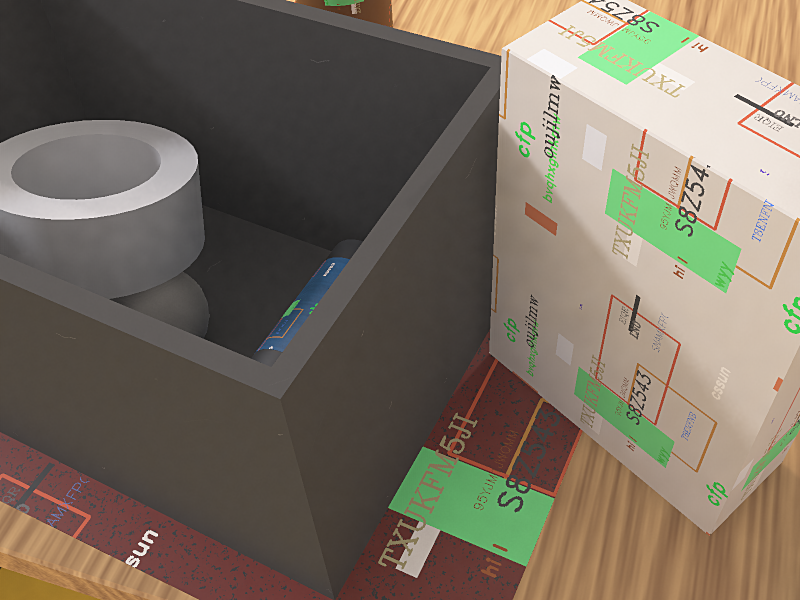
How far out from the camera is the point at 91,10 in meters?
0.511

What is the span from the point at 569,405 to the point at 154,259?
228mm

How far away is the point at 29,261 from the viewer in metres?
0.455

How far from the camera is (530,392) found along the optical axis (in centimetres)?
49.8

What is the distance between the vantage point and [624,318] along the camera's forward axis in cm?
39.6

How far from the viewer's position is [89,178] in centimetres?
52.9

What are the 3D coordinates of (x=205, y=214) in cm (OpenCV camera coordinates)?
(-12.6, -5.6, 59.5)

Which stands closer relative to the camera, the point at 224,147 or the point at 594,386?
the point at 594,386

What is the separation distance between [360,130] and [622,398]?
190 mm

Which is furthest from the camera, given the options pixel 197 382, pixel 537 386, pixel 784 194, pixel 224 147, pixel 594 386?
pixel 224 147

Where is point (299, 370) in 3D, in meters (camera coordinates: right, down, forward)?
(-0.034, 0.024, 0.306)

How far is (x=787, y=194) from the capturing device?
300 mm

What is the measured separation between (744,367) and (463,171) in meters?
0.138

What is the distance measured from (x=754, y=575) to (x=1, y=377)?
363 mm

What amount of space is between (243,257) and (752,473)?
31.7cm

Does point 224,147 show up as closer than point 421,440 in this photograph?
No

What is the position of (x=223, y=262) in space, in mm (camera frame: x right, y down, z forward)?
(-109, -23, 567)

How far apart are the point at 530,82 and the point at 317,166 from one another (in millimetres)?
185

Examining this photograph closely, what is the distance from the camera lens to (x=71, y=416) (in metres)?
0.418

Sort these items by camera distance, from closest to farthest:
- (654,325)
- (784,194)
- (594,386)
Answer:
(784,194)
(654,325)
(594,386)

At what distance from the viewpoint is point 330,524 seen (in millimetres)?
387

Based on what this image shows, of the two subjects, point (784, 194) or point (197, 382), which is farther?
point (197, 382)

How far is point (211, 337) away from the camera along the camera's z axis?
53.0cm
